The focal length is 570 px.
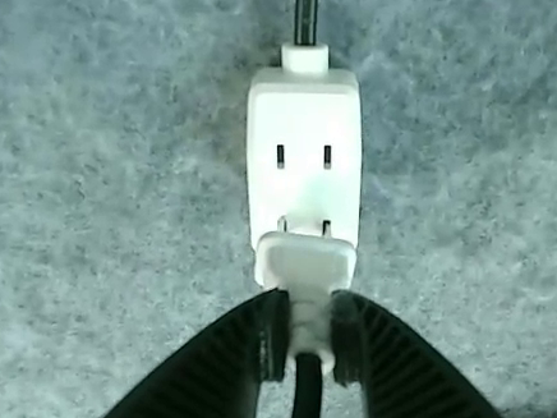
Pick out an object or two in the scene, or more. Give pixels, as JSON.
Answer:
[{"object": "plug", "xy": [304, 261]}]

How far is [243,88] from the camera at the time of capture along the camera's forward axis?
13.8cm

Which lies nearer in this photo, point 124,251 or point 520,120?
point 520,120

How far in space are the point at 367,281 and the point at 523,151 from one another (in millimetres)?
54

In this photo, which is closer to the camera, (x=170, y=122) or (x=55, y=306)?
(x=170, y=122)

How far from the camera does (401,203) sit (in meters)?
0.147

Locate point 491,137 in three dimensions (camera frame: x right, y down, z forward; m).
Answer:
(0.052, -0.018, 0.137)

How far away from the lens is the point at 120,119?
0.145 meters

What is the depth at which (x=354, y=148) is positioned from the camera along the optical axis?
131 mm

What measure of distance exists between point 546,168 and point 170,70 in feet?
0.311

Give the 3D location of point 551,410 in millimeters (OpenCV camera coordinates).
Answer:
(85, 63, 174)

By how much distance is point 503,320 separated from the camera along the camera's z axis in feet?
0.524

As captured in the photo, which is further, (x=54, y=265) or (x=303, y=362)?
(x=54, y=265)

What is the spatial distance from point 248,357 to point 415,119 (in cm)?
6.9

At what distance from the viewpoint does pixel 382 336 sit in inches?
4.34

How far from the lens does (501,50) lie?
12.8cm

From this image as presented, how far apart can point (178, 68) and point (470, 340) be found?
11.0 cm

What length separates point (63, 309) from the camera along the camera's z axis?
0.172m
